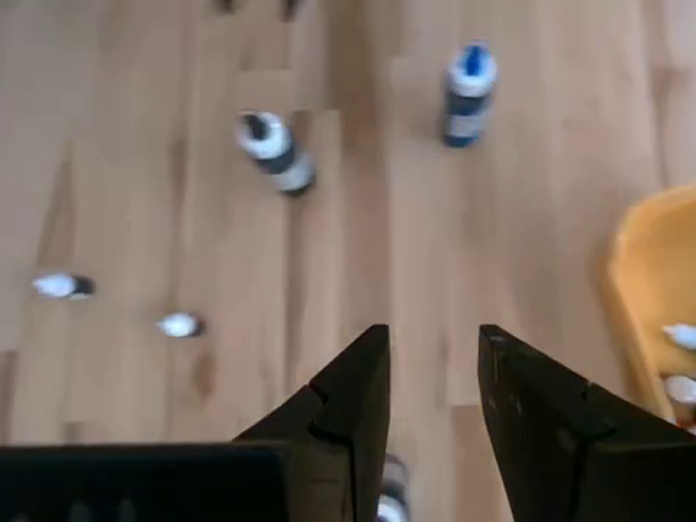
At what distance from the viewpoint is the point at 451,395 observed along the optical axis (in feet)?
1.176

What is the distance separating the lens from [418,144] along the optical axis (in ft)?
1.295

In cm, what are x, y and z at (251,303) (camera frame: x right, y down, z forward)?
(-7.7, 3.5, 39.1)

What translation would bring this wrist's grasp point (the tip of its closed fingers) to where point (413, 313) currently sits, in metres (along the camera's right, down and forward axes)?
(0.032, 0.023, 0.265)

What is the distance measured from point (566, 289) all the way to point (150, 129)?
0.379 metres

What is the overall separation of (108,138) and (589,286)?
0.428 meters

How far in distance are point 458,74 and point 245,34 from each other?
22.7cm

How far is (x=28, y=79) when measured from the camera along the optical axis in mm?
451

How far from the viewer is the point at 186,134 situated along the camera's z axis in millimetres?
423

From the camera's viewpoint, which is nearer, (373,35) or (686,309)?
(686,309)

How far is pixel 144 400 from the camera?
38.9 cm

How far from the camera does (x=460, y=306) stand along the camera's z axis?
36.9cm

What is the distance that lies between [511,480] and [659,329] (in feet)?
1.114

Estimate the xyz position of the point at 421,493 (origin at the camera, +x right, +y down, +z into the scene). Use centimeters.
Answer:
(5.6, 17.6, 35.0)

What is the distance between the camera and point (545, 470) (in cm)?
6.6

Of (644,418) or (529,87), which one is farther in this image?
(529,87)

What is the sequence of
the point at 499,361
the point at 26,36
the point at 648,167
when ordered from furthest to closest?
the point at 26,36, the point at 648,167, the point at 499,361

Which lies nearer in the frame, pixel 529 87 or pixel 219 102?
pixel 529 87

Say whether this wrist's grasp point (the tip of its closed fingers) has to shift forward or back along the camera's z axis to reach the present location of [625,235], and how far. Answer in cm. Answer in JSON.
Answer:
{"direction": "forward", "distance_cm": 18.2}

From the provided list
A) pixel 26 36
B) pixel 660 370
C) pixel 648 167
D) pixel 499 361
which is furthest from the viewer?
pixel 26 36

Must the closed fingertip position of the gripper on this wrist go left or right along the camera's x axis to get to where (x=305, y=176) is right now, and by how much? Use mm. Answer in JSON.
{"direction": "left", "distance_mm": 53}

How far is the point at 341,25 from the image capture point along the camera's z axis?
42.2 cm

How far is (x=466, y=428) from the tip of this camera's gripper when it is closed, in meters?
0.278

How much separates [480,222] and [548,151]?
0.278 ft

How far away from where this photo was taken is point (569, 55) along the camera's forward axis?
0.391m

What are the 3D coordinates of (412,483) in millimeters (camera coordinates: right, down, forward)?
(50, 169, 352)

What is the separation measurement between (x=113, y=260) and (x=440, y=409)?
0.296 m
